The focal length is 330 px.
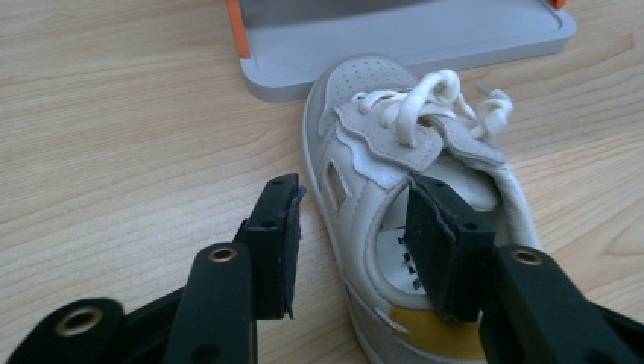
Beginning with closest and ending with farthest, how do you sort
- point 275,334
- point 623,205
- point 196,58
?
point 275,334
point 623,205
point 196,58

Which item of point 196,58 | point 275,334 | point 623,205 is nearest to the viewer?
point 275,334

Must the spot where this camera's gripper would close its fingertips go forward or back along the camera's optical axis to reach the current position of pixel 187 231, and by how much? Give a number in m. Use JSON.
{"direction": "forward", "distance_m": 0.050}

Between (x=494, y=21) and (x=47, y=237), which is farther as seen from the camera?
(x=494, y=21)

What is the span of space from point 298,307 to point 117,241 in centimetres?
9.4

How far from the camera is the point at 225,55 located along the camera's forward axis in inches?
8.87

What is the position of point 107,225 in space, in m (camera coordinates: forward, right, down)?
(0.163, -0.107, 0.021)

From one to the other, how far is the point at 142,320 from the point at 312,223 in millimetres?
110

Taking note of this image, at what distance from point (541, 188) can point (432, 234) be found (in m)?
0.135

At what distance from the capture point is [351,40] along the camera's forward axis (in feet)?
0.740

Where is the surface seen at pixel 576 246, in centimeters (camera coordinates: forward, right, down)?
(16.5, 12.8, 3.2)

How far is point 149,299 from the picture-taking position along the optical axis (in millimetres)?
147

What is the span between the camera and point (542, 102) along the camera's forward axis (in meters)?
0.214

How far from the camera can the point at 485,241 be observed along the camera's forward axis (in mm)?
72

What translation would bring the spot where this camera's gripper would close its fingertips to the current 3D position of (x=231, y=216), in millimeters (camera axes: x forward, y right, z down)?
(54, -56, 10)

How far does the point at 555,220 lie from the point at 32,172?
0.916 feet

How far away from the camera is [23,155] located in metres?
0.181

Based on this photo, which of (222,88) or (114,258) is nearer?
(114,258)

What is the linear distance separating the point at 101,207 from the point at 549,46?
30.2cm

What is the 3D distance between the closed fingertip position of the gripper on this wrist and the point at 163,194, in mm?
110

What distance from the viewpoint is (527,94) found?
21.7 cm

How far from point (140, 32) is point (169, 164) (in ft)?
0.392

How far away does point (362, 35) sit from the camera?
22.8 cm

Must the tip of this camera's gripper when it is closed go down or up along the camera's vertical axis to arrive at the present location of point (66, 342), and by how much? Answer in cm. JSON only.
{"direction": "down", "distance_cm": 1.7}

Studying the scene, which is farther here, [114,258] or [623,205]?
[623,205]

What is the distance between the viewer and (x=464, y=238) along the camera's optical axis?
2.82 inches

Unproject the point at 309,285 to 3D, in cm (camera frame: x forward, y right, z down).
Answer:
(15.2, -0.6, 4.8)
